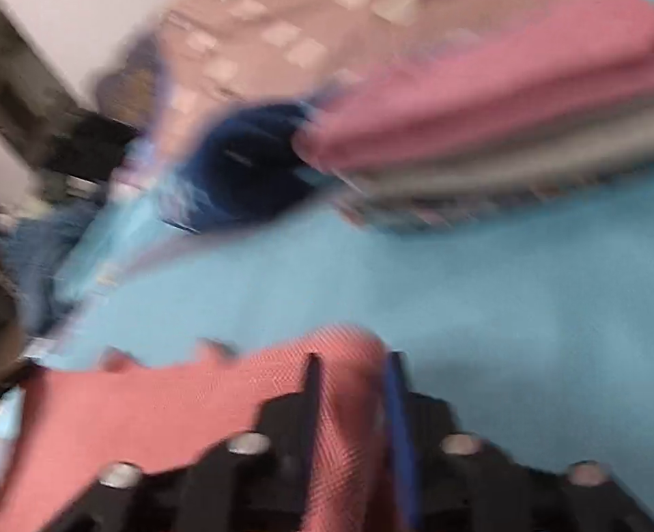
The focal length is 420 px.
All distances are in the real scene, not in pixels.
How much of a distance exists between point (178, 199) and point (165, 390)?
0.926 feet

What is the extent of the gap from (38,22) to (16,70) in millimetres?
2296

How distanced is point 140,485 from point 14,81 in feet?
14.40

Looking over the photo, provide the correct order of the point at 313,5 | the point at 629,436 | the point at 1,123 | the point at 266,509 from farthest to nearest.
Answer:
the point at 1,123 > the point at 313,5 > the point at 629,436 > the point at 266,509

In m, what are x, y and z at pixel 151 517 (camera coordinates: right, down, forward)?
(-0.035, 0.049, 0.067)

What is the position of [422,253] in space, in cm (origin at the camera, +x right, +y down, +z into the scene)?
(4.8, -0.7, 20.7)

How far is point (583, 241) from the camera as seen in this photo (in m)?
0.16

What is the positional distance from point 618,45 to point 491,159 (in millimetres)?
84

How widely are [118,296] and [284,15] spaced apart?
782 millimetres

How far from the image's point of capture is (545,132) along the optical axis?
6.08 inches

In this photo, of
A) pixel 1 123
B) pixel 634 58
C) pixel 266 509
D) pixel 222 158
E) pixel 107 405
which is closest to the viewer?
pixel 266 509

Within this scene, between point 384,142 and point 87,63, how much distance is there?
1.82 m

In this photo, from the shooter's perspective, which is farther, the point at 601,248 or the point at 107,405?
the point at 107,405

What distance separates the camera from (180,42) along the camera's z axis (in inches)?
42.71

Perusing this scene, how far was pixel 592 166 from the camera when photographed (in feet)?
0.51

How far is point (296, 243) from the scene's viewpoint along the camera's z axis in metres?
0.28

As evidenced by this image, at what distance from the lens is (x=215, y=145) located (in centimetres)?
30.1

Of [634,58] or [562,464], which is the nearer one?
[562,464]

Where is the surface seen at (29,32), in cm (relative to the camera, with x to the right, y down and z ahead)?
(-145.1, -109.8, 139.3)

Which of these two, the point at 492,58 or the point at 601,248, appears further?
the point at 492,58

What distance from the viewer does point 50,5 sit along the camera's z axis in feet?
4.12

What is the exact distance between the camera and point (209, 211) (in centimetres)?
34.6

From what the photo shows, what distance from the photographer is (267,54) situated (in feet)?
2.78
